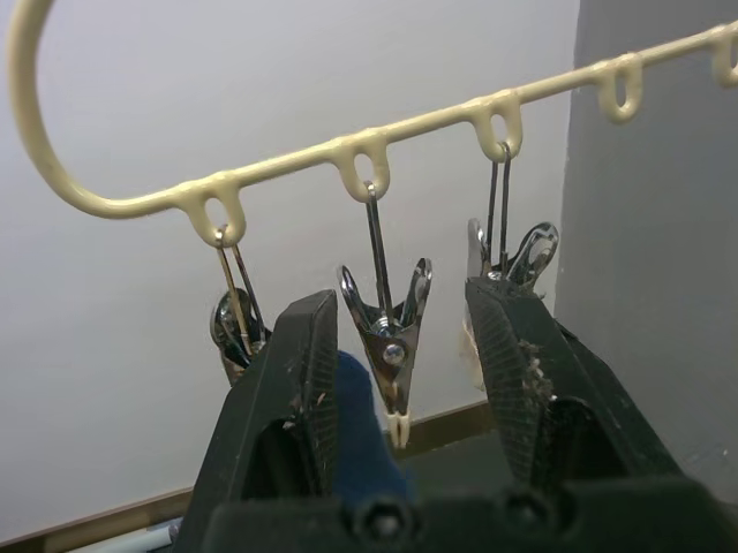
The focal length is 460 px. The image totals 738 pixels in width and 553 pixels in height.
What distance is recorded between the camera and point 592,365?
7.0 cm

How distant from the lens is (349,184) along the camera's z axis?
0.547 feet

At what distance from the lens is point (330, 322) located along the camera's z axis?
9.7cm

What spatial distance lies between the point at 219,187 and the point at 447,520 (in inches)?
4.59

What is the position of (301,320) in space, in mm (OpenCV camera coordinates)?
(-13, 9, 86)

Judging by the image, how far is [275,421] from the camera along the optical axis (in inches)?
2.61

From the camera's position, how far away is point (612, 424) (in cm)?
6.3

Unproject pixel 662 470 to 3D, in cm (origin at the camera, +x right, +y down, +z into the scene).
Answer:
(4.1, 2.8, 6.4)

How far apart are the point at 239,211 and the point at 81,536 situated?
1.043 m

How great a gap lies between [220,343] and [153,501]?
97.2 centimetres

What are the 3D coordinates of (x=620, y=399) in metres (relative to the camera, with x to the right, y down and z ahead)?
(0.036, 0.018, 0.066)

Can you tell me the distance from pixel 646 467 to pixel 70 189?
154mm

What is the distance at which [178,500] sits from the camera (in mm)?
927

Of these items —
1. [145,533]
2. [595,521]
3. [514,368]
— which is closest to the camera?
[595,521]

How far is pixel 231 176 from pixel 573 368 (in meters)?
0.115

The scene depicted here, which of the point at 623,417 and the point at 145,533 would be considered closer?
the point at 623,417

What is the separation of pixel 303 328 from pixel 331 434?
0.019 meters

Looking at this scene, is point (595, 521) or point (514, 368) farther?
point (514, 368)

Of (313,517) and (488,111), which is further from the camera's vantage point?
(488,111)

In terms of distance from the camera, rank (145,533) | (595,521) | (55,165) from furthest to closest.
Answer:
(145,533) > (55,165) > (595,521)

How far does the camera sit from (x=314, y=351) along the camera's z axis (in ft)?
0.259

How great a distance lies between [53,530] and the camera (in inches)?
33.89

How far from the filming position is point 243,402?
0.070m
